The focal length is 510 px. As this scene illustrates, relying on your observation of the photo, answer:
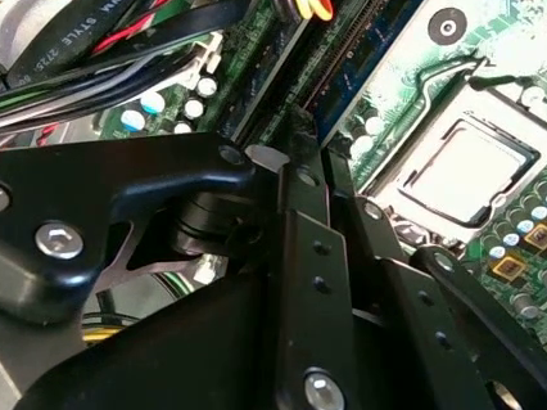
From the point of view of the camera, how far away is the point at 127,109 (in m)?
0.164

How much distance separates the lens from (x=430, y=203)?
0.187 m

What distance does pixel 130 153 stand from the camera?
0.096m

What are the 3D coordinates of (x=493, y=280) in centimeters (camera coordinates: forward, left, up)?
(21.6, -9.3, -3.2)

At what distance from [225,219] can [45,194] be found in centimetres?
4.1

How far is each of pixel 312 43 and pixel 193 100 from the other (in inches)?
1.60

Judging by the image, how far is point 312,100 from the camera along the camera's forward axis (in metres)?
0.162

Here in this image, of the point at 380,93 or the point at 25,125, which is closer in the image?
the point at 25,125

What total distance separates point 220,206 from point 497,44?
0.352 feet

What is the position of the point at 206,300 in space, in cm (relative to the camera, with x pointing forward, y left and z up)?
(8.1, 1.1, -1.5)

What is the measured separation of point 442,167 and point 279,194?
3.42 inches

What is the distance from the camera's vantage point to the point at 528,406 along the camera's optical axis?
9.5cm

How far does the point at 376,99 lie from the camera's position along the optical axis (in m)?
0.166

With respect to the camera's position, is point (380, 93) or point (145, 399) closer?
point (145, 399)

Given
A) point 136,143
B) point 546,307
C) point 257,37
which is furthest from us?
point 546,307

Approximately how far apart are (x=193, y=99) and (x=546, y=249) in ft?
0.499

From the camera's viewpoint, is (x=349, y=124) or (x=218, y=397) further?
(x=349, y=124)

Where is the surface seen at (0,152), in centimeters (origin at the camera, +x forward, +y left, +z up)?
(8.0, 4.3, 0.8)

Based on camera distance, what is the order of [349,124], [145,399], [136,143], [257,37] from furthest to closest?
[349,124]
[257,37]
[136,143]
[145,399]

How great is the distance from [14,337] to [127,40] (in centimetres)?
6.6

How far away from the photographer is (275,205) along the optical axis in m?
0.114

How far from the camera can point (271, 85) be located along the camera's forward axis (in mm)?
160

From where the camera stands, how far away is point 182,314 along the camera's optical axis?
0.249ft
